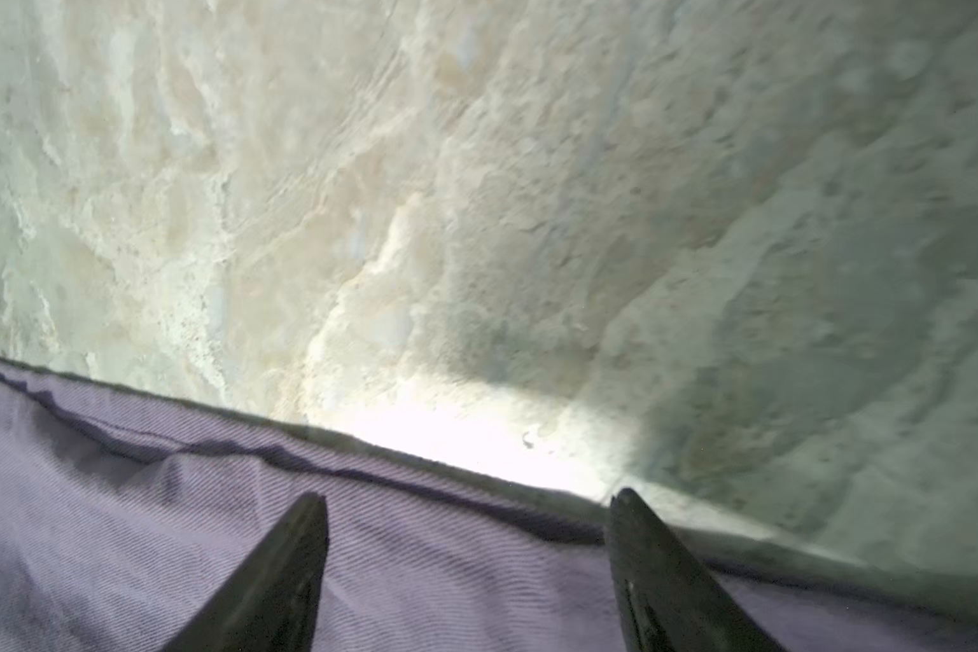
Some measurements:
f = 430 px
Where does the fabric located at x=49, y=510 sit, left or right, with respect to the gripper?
left
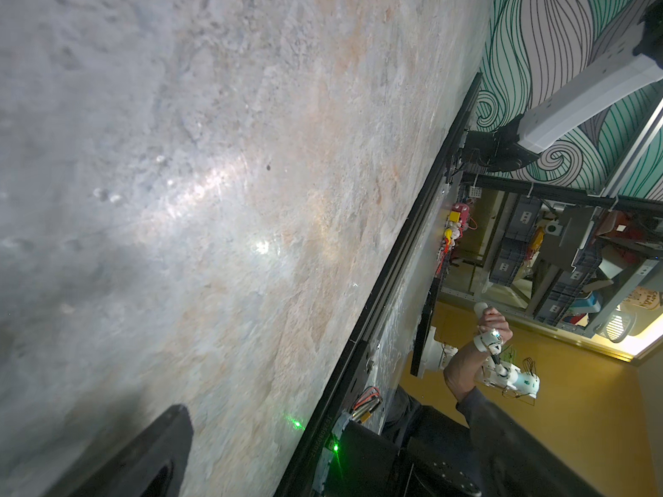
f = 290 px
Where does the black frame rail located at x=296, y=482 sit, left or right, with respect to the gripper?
left
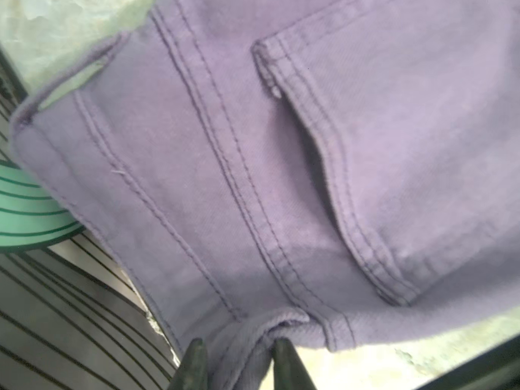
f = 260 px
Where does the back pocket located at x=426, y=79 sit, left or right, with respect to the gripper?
right
